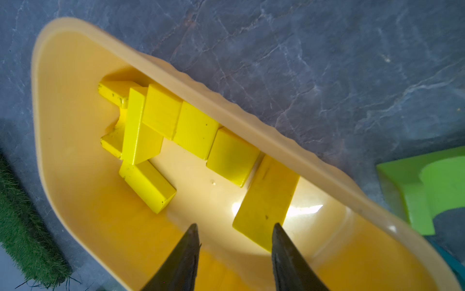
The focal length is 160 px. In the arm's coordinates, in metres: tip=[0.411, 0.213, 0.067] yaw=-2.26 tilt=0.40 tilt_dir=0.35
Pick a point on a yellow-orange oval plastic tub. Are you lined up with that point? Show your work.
Yellow-orange oval plastic tub: pixel (362, 250)
Where the gripper would land: (242, 217)
Gap right in the picture ~ 0.078 m
Gap up in the picture ~ -0.021 m
Picture right, in the arm's axes = (cos(yaw), sin(yaw)) = (cos(-2.26), sin(-2.26)) = (-0.636, -0.772)
Picture up, in the arm's axes = (-sin(yaw), cos(yaw)) = (0.772, -0.636)
Move = gap right * picture right + gap up * picture up = 0.078 * (-0.636, -0.772) + (-0.021) * (0.772, -0.636) = (-0.066, -0.047) m
Goal = tip + move = (0.411, 0.213) + (-0.066, -0.047) = (0.345, 0.166) m
Length of the move = sqrt((-0.066)**2 + (-0.047)**2) = 0.081 m
Lined up (within 0.02 m)? 0.081 >= 0.02, so no
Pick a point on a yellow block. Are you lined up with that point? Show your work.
Yellow block: pixel (265, 204)
Where the gripper would land: (242, 217)
Gap right in the picture ~ 0.013 m
Gap up in the picture ~ 0.007 m
Picture right, in the arm's axes = (cos(yaw), sin(yaw)) = (cos(-2.26), sin(-2.26)) = (-0.636, -0.772)
Picture up, in the arm's axes = (-sin(yaw), cos(yaw)) = (0.772, -0.636)
Move = gap right * picture right + gap up * picture up = 0.013 * (-0.636, -0.772) + 0.007 * (0.772, -0.636) = (-0.003, -0.014) m
Goal = tip + move = (0.411, 0.213) + (-0.003, -0.014) = (0.408, 0.199) m
Length of the move = sqrt((-0.003)**2 + (-0.014)**2) = 0.014 m
Lined up (within 0.02 m)? 0.014 < 0.02, so yes
